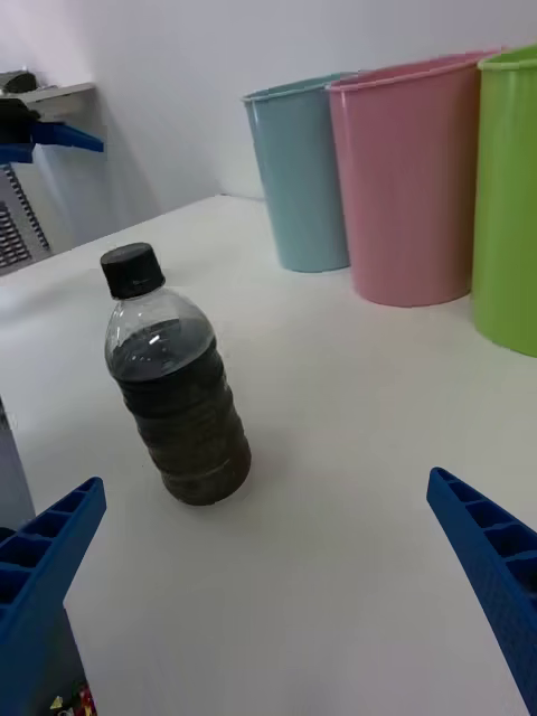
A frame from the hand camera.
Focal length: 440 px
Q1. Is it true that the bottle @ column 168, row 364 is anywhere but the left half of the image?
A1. No

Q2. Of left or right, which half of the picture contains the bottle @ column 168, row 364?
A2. Left

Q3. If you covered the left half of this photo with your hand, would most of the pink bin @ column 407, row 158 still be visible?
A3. Yes

